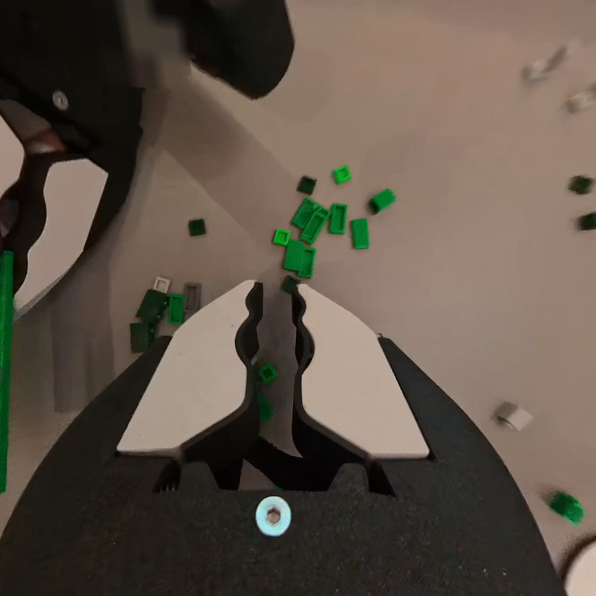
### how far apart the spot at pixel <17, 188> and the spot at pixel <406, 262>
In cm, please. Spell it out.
nineteen centimetres

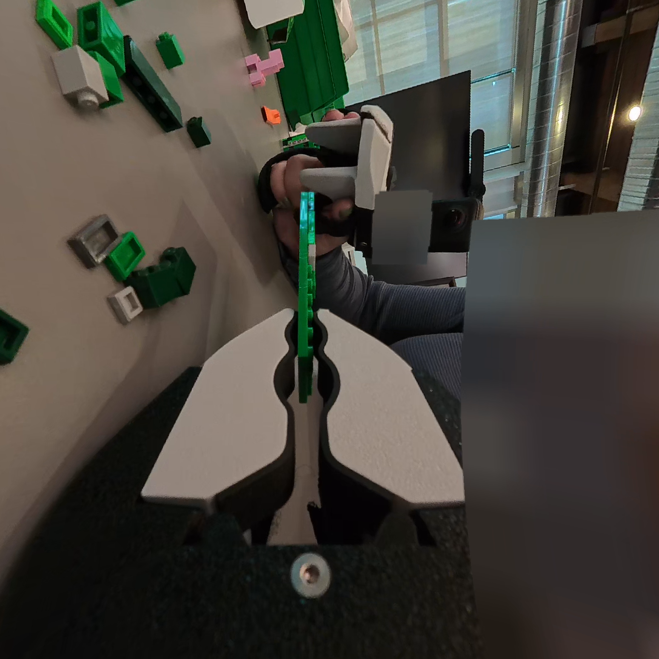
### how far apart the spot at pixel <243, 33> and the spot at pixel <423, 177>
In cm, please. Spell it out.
two hundred ninety-four centimetres

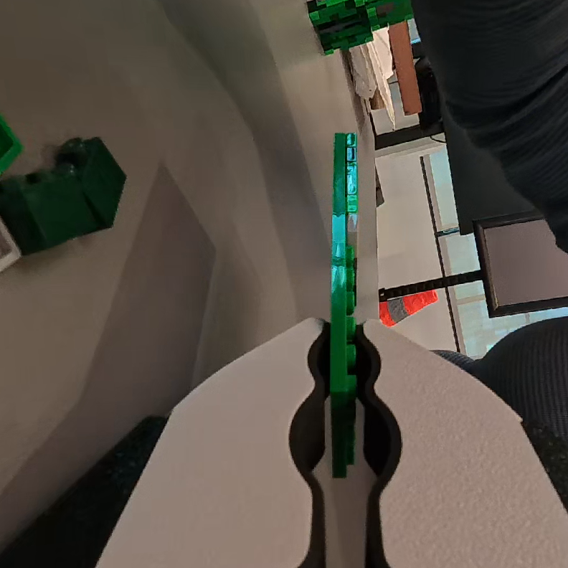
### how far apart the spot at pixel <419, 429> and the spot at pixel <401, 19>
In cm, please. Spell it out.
fifty-three centimetres

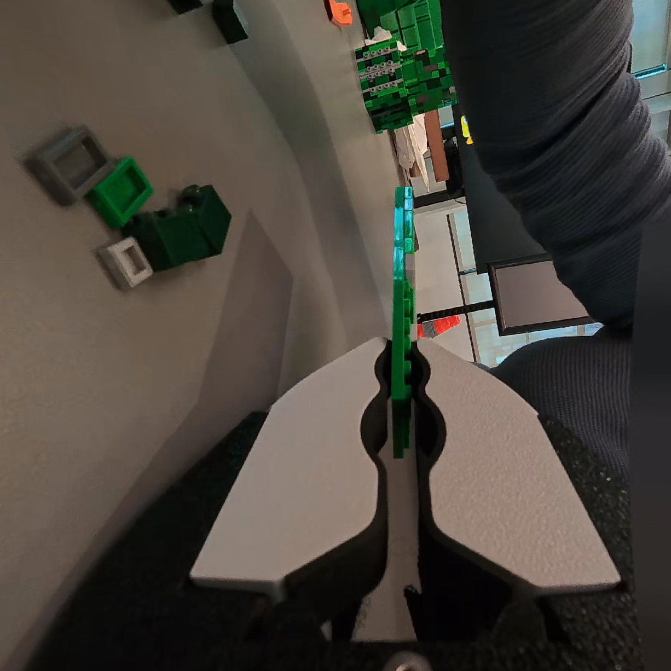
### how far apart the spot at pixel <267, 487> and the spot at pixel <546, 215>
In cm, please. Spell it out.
thirty-eight centimetres

